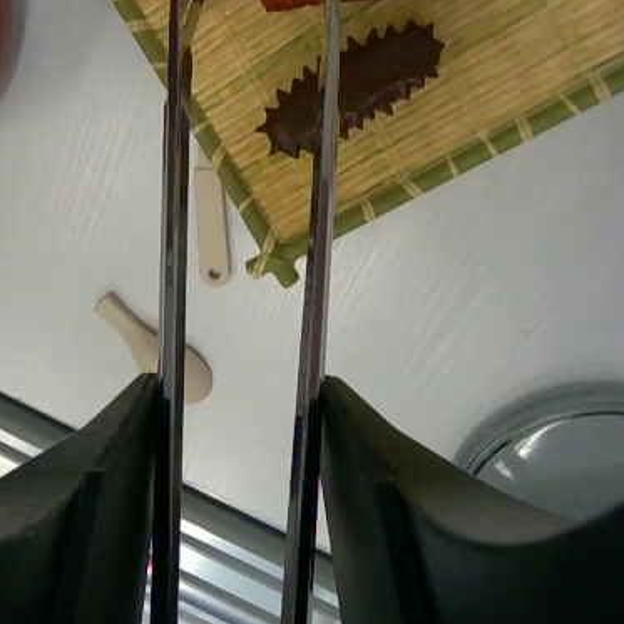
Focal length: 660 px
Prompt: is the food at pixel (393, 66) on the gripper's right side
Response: yep

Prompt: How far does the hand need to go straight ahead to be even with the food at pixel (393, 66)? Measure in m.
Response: It's 0.143 meters.

